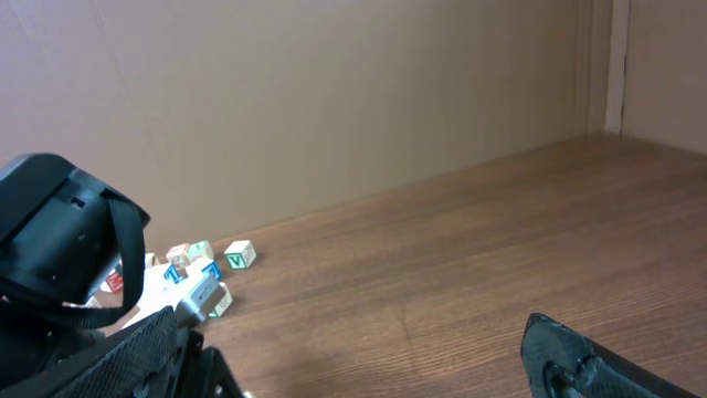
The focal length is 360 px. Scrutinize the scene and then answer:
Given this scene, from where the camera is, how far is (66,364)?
0.064 metres

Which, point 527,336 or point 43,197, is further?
point 43,197

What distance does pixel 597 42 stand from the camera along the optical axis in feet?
1.953

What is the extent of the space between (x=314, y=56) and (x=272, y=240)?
0.297 metres

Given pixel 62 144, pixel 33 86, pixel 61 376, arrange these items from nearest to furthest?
pixel 61 376 < pixel 33 86 < pixel 62 144

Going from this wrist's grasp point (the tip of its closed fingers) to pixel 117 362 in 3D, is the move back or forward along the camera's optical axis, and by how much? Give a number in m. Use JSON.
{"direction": "back", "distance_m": 0.024}

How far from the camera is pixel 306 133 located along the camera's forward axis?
594mm

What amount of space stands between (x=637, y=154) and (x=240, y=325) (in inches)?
24.41

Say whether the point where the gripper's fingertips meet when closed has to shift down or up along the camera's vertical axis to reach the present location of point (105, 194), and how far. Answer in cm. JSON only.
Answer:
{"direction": "up", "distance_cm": 3.7}

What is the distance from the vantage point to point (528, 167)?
59.5 cm

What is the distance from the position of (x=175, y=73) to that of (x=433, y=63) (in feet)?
1.317

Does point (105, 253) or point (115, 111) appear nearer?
point (105, 253)

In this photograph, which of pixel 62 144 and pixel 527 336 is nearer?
pixel 527 336

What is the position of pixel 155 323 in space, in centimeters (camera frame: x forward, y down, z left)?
(8.5, 3.0, 4.6)

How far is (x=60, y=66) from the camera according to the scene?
51.2 centimetres

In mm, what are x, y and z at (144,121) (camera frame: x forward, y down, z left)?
(554, -120, 320)

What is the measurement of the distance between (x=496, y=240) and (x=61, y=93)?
64.6 cm

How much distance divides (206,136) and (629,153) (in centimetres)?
66.8

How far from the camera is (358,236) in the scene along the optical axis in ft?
1.727

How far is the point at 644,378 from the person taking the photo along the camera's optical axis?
0.200 ft

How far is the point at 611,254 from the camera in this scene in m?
0.366

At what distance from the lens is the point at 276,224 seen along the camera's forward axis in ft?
2.070

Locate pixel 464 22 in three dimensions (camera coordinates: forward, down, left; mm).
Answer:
(561, -276, -181)

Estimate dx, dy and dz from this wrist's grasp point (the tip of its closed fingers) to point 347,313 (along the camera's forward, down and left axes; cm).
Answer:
(29.0, 8.9, 0.2)

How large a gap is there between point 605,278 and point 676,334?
0.073 m

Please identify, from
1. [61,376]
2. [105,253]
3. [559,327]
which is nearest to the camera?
[61,376]

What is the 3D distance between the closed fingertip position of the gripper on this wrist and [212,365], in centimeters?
17.2
